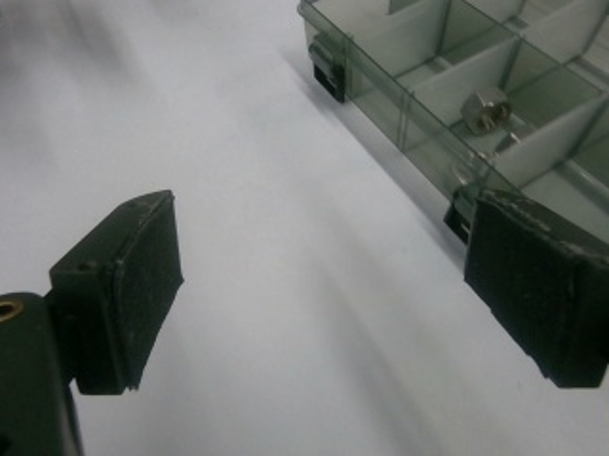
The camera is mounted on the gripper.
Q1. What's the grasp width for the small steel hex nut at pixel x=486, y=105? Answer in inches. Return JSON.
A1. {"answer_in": 0.8}

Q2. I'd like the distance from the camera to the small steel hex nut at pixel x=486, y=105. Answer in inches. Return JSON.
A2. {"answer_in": 7.8}

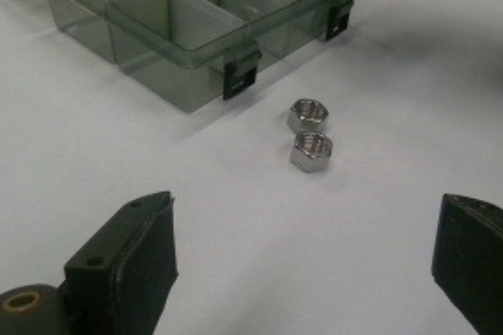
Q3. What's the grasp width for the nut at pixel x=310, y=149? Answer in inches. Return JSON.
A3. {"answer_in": 0.8}

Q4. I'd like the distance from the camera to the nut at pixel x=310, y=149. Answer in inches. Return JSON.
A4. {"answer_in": 8.1}

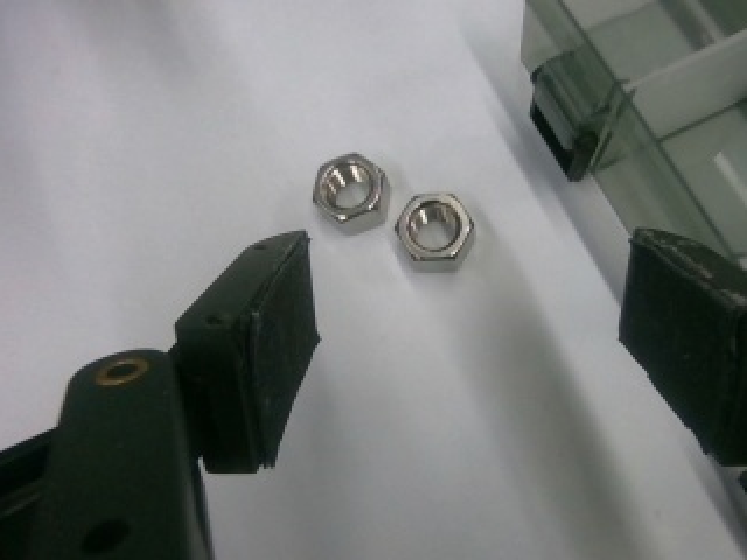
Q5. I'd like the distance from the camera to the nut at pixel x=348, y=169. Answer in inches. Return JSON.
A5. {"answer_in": 6.1}

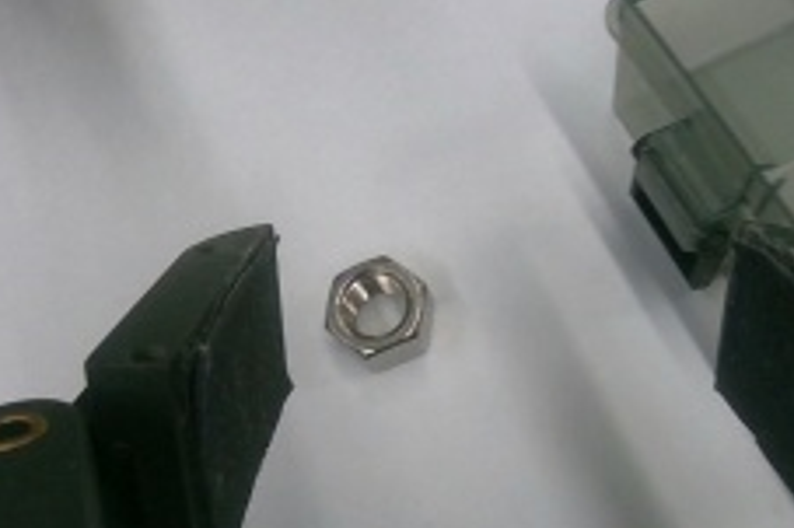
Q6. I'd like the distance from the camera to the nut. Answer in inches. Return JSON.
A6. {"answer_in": 6.8}

